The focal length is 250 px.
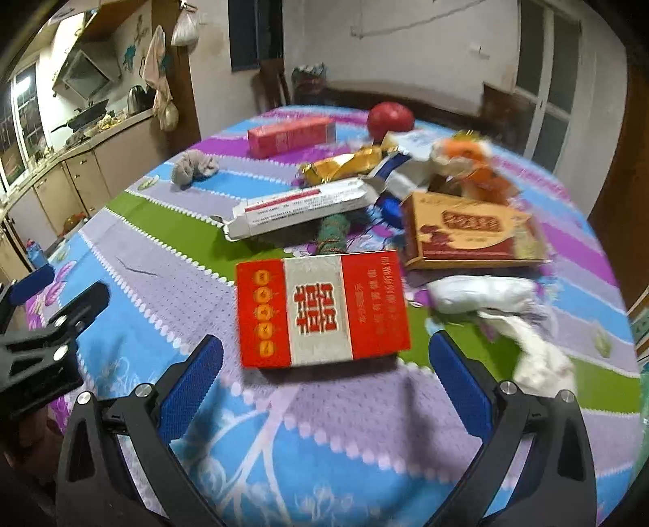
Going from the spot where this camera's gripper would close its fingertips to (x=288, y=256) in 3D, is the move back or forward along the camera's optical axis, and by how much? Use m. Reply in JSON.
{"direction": "forward", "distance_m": 0.071}

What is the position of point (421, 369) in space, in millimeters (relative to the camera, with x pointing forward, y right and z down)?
(136, 58, 61)

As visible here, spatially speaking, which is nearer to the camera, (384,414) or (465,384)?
(465,384)

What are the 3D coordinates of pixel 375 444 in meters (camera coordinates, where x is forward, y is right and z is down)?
(0.107, 0.026, 0.093)

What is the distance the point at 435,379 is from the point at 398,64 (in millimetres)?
2349

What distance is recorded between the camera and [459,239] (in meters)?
0.169

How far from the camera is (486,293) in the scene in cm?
14.3

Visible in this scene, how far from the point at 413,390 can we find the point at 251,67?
80.70 inches

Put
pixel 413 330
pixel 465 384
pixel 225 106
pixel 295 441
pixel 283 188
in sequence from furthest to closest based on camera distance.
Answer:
pixel 225 106, pixel 283 188, pixel 413 330, pixel 295 441, pixel 465 384

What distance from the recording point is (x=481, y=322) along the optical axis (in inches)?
6.00

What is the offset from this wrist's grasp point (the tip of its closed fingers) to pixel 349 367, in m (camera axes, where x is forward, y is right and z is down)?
(0.010, 0.012, 0.022)

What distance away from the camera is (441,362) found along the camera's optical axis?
98mm

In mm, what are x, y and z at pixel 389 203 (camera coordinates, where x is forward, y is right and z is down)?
(232, 60, -64)

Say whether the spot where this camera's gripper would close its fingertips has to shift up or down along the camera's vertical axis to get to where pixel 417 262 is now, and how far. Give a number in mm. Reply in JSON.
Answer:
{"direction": "up", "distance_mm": 41}

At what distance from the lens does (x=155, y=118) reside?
107.1 centimetres

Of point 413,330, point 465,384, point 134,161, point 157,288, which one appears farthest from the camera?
point 134,161

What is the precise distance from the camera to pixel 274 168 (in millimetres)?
314

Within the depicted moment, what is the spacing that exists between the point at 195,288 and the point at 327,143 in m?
0.321

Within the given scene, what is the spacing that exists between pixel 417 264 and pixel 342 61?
7.940 ft

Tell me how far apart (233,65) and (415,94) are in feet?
3.952

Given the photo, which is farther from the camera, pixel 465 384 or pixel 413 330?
pixel 413 330

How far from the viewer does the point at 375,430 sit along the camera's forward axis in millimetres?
112

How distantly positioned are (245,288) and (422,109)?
3.585 ft

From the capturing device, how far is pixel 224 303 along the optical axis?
16.8 centimetres

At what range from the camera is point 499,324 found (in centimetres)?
13.6

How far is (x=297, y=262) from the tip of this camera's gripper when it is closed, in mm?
44

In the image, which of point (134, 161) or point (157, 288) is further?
point (134, 161)
